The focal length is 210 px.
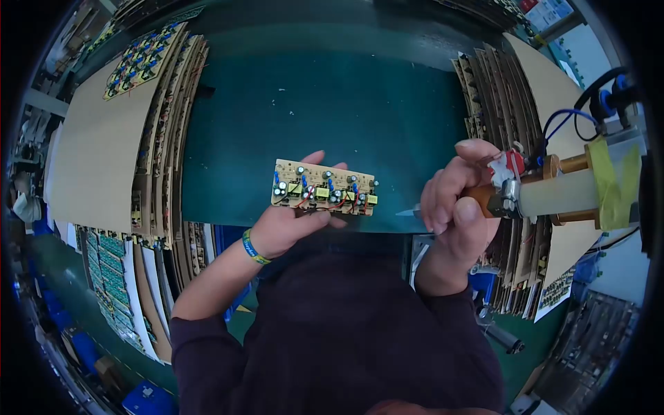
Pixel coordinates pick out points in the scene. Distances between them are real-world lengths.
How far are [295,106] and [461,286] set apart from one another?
16.06 inches

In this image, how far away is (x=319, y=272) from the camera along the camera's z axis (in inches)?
14.78

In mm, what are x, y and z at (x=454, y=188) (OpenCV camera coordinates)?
(92, -12, 140)

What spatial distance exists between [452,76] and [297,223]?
17.34 inches

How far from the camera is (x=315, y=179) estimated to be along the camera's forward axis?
10.78 inches

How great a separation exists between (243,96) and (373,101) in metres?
0.233

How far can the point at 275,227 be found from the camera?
257 mm

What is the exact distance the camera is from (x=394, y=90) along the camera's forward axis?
340 mm

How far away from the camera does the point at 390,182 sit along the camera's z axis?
0.345 meters

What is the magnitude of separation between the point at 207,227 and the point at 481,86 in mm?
937

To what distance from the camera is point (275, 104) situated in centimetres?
33.3

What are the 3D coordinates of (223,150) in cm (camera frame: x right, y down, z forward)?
(-18.8, -9.4, 32.8)

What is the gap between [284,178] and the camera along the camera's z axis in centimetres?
26.2

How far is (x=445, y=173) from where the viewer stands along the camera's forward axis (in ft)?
0.482

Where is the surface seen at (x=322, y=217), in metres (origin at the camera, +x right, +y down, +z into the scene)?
(-0.011, 0.016, 0.264)

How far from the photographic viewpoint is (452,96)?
0.345 metres
